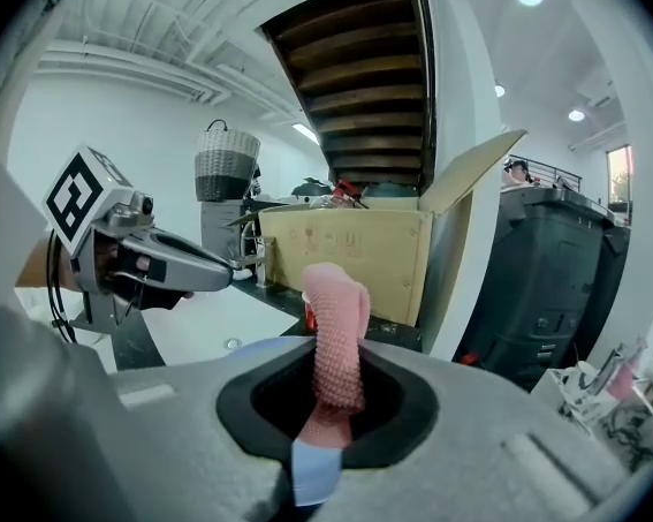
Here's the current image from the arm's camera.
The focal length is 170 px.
The cloth at pixel [334, 341] is at a depth of 83 millimeters.
The distance between the lens and pixel [341, 134] is 1784 millimeters.
The estimated depth of pixel [341, 347] from the camera is 80 millimeters.
Pixel [324, 150] is at a depth of 2030 millimeters.
